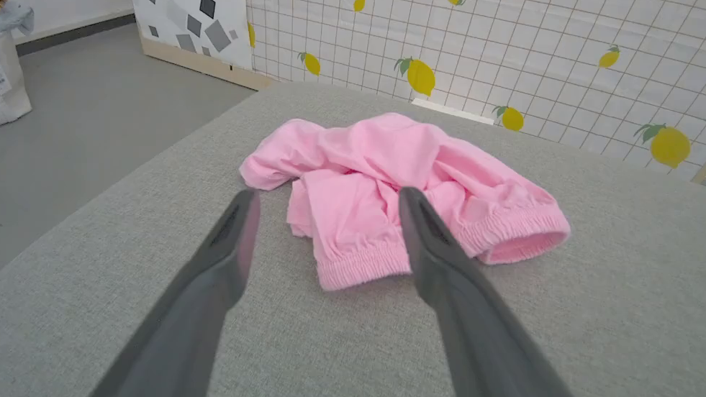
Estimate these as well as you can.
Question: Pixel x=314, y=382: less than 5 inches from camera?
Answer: no

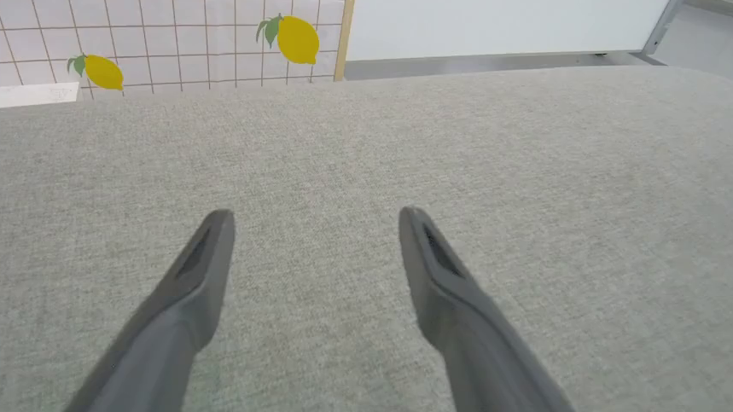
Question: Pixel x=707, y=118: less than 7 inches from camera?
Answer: no

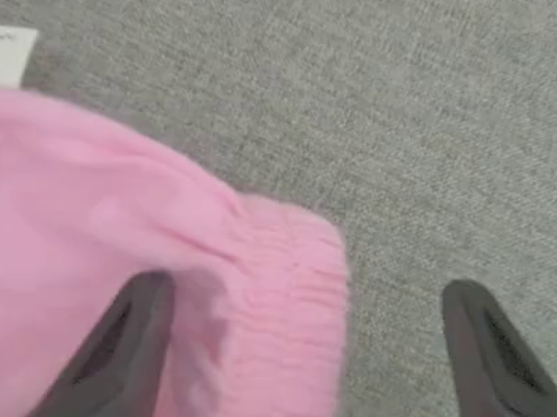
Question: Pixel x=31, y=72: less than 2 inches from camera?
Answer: no

